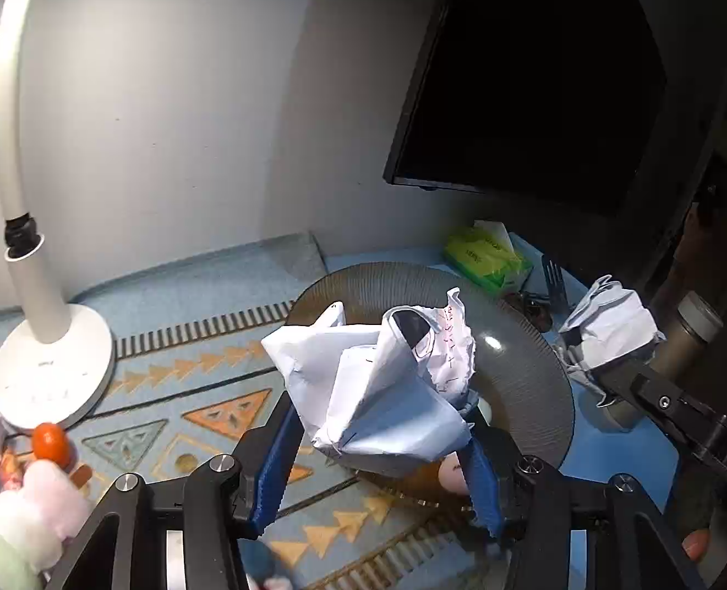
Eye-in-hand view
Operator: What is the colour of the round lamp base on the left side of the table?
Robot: White
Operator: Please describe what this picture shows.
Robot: A black gripper with blue inner pads is positioned around a crumpled piece of white paper above a dark ribbed bowl, on a table with a patterned cloth, a white lamp stand and various small items.
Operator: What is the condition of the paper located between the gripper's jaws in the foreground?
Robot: Crumpled
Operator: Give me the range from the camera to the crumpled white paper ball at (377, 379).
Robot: around 3 inches
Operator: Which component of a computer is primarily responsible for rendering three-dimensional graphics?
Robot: The graphics processing unit (GPU)
